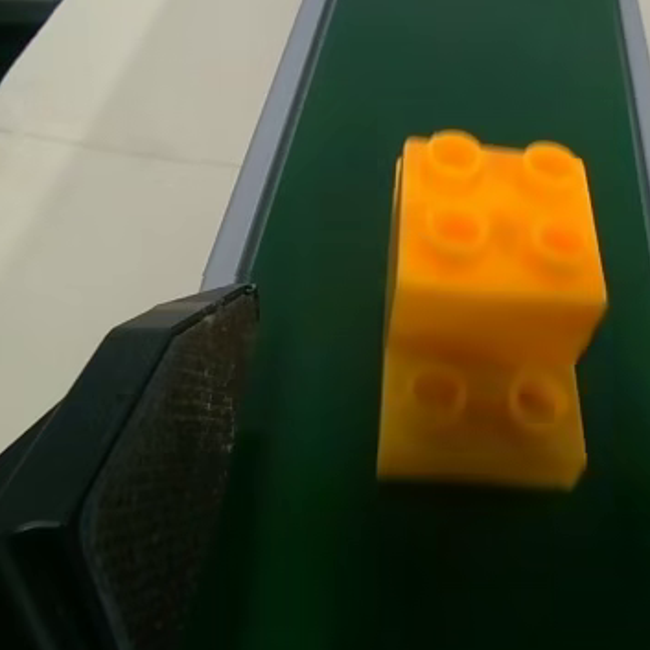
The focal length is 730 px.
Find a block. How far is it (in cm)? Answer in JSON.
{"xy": [492, 302], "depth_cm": 9.8}
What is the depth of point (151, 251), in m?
0.23
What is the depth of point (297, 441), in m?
0.11
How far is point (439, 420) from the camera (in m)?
0.10
